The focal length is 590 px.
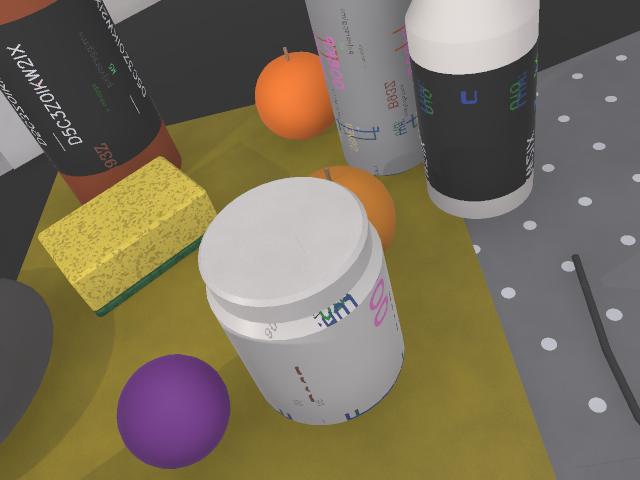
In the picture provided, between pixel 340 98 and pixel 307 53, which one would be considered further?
pixel 307 53

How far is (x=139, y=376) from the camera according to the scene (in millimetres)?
277

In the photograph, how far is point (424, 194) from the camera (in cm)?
39.2

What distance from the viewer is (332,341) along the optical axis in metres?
0.243

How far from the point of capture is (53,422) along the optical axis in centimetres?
33.5

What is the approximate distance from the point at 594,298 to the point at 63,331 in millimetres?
319

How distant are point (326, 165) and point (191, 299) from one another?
141 mm

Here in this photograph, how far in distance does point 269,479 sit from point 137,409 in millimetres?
71

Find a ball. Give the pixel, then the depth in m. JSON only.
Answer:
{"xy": [173, 411], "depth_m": 0.264}

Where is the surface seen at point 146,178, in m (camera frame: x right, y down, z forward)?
(-0.121, -0.043, 0.412)

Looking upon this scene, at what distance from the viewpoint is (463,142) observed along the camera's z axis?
0.327 metres

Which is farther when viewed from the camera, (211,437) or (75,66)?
(75,66)

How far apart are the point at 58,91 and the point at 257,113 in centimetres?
17.2

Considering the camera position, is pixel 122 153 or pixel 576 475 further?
pixel 122 153

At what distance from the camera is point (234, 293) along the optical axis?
233 mm

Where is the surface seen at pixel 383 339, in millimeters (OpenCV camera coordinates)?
(29, 45, 269)

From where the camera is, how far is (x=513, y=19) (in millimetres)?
280

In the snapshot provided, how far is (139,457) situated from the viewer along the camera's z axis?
27.2cm
